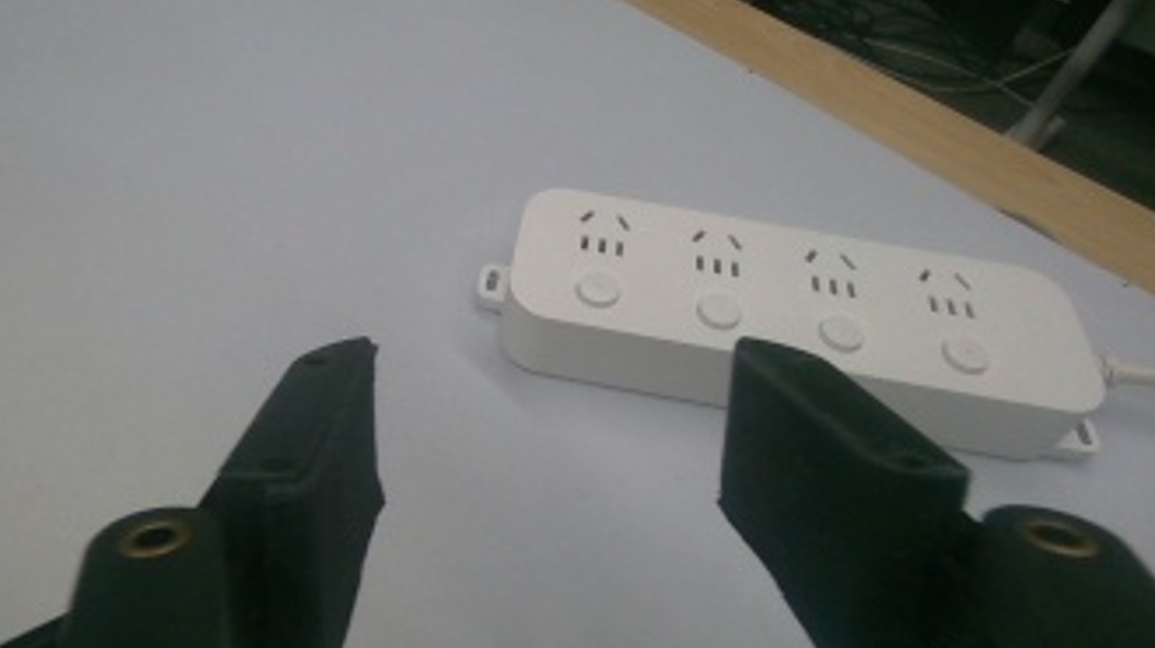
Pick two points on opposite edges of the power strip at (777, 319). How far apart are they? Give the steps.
Physical size ≈ 21.1 cm
Opposite edges: (488, 267), (1101, 378)
Apparent size = √((1101 − 488)² + (378 − 267)²) = 623 px
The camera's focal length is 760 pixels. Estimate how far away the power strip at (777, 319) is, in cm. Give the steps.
Depth = focal length × physical size / apparent size = 760 × 21.1 / 623 = 25.7 cm
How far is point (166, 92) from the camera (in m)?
0.364
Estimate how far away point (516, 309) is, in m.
0.257
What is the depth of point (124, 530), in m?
0.068
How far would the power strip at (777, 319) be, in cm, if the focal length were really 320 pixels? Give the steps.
Depth = focal length × physical size / apparent size = 320 × 21.1 / 623 = 10.8 cm
